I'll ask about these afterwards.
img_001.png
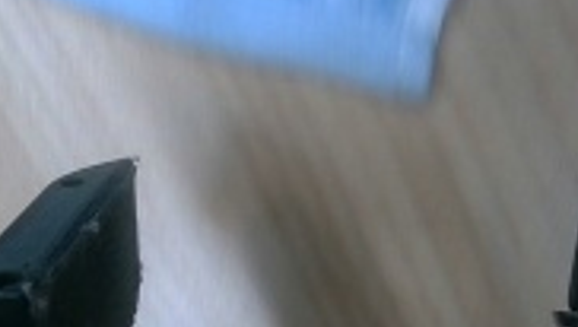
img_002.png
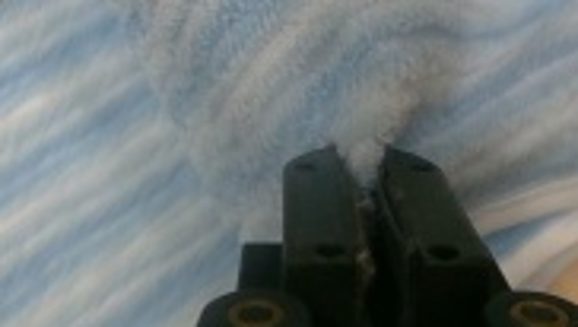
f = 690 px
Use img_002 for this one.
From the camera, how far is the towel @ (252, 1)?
Around 143 mm.

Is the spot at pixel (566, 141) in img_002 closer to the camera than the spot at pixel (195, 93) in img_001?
No.

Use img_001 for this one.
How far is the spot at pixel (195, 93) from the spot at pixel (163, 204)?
Around 23 mm.

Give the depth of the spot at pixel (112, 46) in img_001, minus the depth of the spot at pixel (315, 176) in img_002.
31 mm.

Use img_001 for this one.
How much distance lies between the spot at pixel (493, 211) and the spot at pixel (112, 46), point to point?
Around 80 mm.

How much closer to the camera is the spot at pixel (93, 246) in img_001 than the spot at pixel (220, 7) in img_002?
61 mm.

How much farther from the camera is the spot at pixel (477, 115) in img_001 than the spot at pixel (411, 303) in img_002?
55 mm.

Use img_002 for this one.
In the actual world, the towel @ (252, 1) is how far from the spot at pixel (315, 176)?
Around 54 mm.

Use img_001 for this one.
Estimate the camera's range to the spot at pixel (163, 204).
Around 136 mm.

